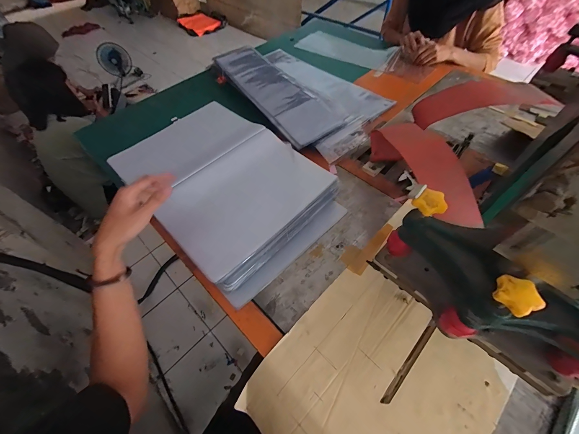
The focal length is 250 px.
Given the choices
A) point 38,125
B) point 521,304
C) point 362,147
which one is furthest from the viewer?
point 38,125

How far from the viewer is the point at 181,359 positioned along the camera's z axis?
114.1 centimetres

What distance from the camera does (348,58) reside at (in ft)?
3.455

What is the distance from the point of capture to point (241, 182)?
56.6 centimetres

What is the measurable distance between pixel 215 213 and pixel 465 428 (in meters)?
0.552

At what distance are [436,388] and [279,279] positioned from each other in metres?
0.310

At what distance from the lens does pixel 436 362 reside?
417 millimetres

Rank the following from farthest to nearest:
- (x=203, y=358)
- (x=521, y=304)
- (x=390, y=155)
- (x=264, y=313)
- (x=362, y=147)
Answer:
(x=203, y=358)
(x=362, y=147)
(x=390, y=155)
(x=264, y=313)
(x=521, y=304)

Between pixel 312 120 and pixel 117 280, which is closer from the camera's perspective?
pixel 117 280

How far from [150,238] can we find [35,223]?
0.446 m

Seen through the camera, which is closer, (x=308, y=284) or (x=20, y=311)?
(x=308, y=284)

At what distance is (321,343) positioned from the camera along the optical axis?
0.440m

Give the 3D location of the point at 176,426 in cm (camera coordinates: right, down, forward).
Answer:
(-44.3, 82.1, 99.9)

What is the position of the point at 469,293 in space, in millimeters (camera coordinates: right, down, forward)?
(213, 90, 300)

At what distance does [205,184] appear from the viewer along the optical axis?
537 millimetres

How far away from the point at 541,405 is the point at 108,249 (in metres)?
0.684

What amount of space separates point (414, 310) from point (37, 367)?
0.879 m

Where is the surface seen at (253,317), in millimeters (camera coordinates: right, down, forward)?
(-67, 188, 476)

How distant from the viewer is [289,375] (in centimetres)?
41.8

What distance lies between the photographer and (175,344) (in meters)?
1.176

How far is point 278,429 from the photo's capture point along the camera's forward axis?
410 millimetres

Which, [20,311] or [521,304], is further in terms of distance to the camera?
[20,311]

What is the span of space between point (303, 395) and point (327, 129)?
0.585 meters
